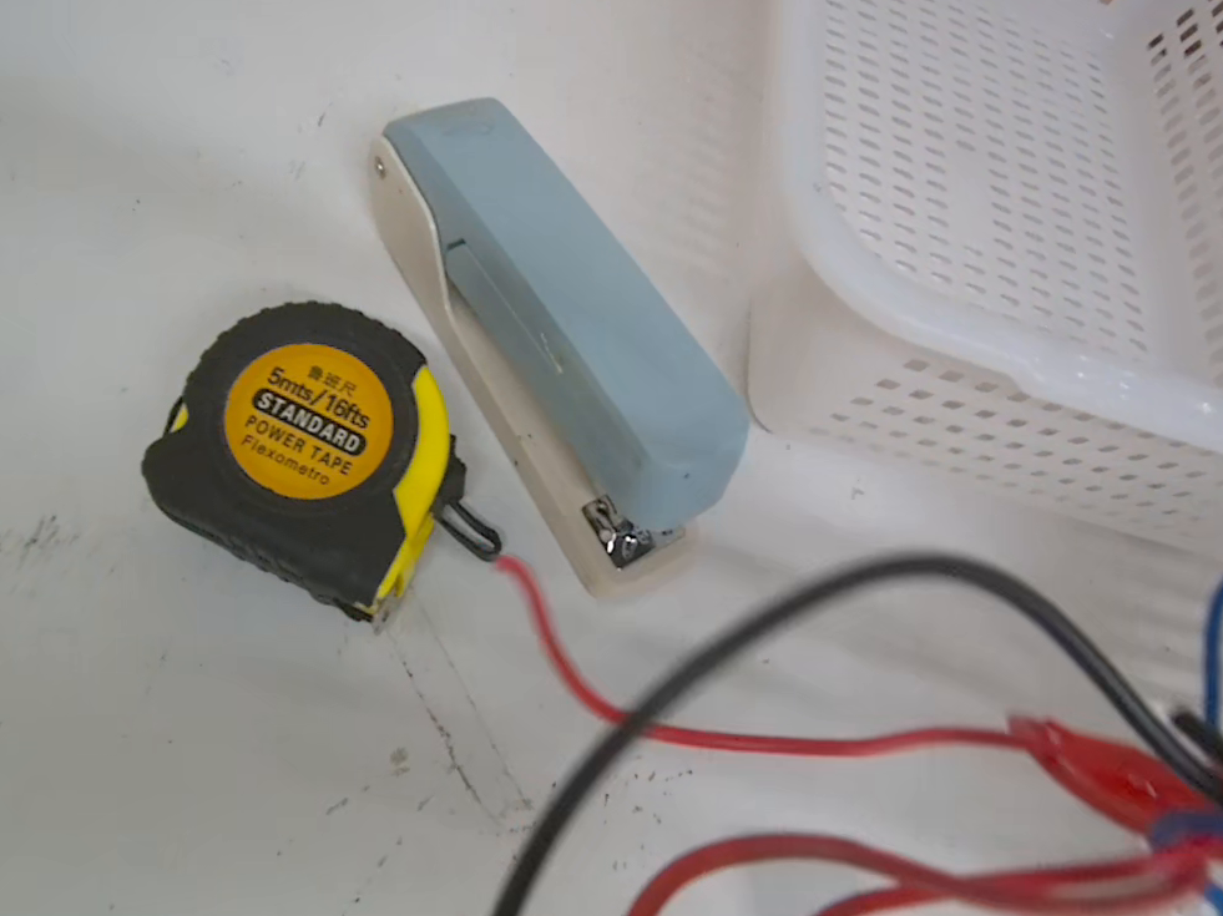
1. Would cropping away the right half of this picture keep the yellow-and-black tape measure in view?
yes
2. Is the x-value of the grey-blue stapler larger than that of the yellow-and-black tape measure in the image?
yes
